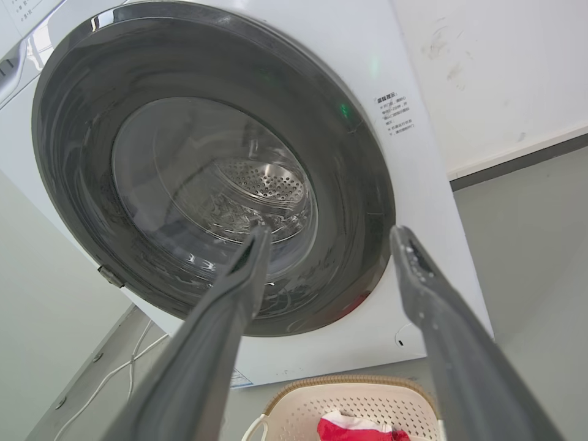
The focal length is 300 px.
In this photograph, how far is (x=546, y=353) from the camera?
0.47m

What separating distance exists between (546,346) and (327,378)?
396 mm

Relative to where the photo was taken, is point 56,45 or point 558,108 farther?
point 558,108

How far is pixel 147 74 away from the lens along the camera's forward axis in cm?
33.5

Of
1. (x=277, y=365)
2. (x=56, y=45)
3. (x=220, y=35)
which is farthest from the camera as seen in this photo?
(x=277, y=365)

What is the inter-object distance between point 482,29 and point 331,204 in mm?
718

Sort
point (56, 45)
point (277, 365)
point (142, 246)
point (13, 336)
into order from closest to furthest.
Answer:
1. point (56, 45)
2. point (142, 246)
3. point (277, 365)
4. point (13, 336)

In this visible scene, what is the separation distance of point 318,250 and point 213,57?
272 mm

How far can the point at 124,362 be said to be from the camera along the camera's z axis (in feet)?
3.95

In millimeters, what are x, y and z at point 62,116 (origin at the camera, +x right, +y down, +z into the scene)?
(-278, -125, 382)

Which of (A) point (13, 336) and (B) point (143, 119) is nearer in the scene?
(B) point (143, 119)

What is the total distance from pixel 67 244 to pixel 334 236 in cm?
123.2

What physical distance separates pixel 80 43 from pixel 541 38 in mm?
965

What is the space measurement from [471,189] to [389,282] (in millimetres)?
674

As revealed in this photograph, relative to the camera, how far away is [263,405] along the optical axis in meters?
0.72

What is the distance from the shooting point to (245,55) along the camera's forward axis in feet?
0.94

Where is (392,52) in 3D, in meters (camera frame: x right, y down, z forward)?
(0.101, -0.174, 0.300)

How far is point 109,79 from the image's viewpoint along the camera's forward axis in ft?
1.13

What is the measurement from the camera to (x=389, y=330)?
1.782 ft

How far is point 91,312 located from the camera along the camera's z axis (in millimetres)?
1244

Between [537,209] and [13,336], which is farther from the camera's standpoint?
[13,336]

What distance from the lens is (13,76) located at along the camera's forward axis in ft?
1.29

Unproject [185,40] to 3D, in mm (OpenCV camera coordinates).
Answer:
(-103, -172, 294)
